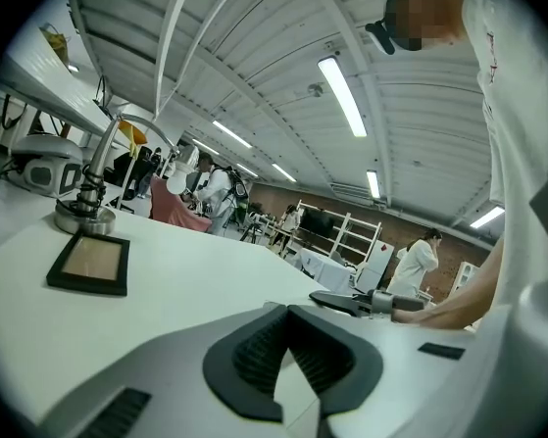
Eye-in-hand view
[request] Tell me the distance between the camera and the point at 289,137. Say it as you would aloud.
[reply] ten feet
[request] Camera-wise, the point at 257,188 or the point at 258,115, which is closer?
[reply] the point at 258,115
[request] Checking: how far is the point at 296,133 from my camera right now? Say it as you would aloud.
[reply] ten feet
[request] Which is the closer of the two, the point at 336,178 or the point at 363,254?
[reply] the point at 363,254
